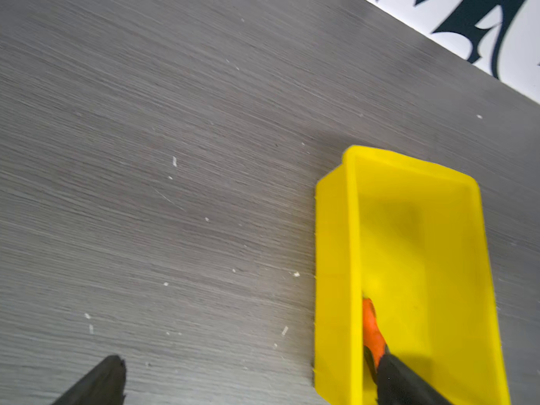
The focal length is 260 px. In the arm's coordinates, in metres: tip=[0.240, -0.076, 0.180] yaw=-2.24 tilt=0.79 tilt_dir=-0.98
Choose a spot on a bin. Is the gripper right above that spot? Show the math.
Bin: pixel (335, 282)
Spot straight below the gripper: (186, 333)
Gap right in the picture ~ 0.132 m
Gap up in the picture ~ 0.043 m
Picture right, in the arm's axes = (cos(yaw), sin(yaw)) = (cos(-2.24), sin(-2.24)) = (-0.620, -0.784)
Picture up, in the arm's axes = (-sin(yaw), cos(yaw)) = (0.784, -0.620)
Move = gap right * picture right + gap up * picture up = 0.132 * (-0.620, -0.784) + 0.043 * (0.784, -0.620) = (-0.048, -0.130) m
Goal = tip + move = (0.240, -0.076) + (-0.048, -0.130) = (0.192, -0.206) m
Length of the move = sqrt((-0.048)**2 + (-0.130)**2) = 0.139 m
Lined up (within 0.02 m)? 0.139 >= 0.02, so no
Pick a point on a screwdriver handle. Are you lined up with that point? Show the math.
Screwdriver handle: pixel (372, 327)
Spot straight below the gripper: (186, 333)
Gap right in the picture ~ 0.200 m
Gap up in the picture ~ 0.002 m
Picture right, in the arm's axes = (cos(yaw), sin(yaw)) = (cos(-2.24), sin(-2.24)) = (-0.620, -0.784)
Picture up, in the arm's axes = (-sin(yaw), cos(yaw)) = (0.784, -0.620)
Move = gap right * picture right + gap up * picture up = 0.200 * (-0.620, -0.784) + 0.002 * (0.784, -0.620) = (-0.122, -0.158) m
Goal = tip + move = (0.240, -0.076) + (-0.122, -0.158) = (0.118, -0.234) m
Length of the move = sqrt((-0.122)**2 + (-0.158)**2) = 0.200 m
Lined up (within 0.02 m)? 0.200 >= 0.02, so no
